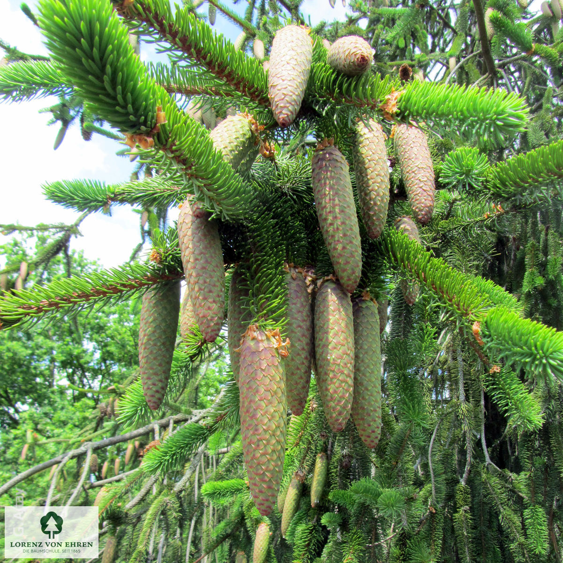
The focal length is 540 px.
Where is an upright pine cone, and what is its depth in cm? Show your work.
Position in the image: (262, 414)
Endpoints: (255, 324), (265, 514)
Size in pixels = √((265 − 255)² + (514 − 324)²) = 190 px
Actual size ≈ 12.5 cm
Distance = focal length × actual size ÷ size in pixels = 540 × 12.5 ÷ 190 = 35.5 cm
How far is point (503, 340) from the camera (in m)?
0.37
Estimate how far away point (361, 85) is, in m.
0.41
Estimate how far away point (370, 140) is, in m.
0.44
